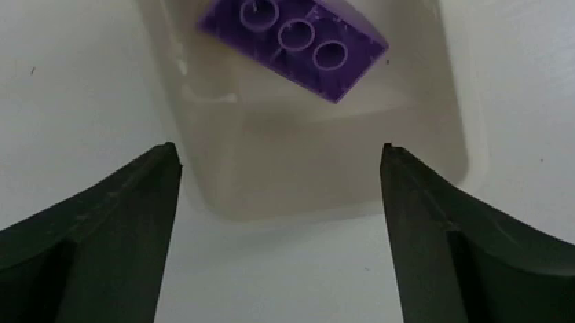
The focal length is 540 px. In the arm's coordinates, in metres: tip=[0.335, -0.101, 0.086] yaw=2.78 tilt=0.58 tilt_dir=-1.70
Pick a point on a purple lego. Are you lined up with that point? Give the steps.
Purple lego: at (271, 11)
Going straight down, the gripper lands at: (304, 95)
Error right in the picture ≈ -0.011 m
Error up in the picture ≈ 0.031 m
Picture right, in the arm's axes = (cos(yaw), sin(yaw)) = (cos(2.78), sin(2.78)) = (-0.935, 0.354)
Picture up, in the arm's axes = (-sin(yaw), cos(yaw)) = (-0.354, -0.935)
Move = error right × picture right + error up × picture up = -0.011 × (-0.935, 0.354) + 0.031 × (-0.354, -0.935) = (-0.001, -0.033) m
Goal = tip + move = (0.335, -0.101) + (-0.001, -0.033) = (0.334, -0.134) m
Distance to move = √((-0.001)² + (-0.033)²) = 0.033 m
Lined up (within 0.02 m)? 0.033 ≥ 0.02, so no
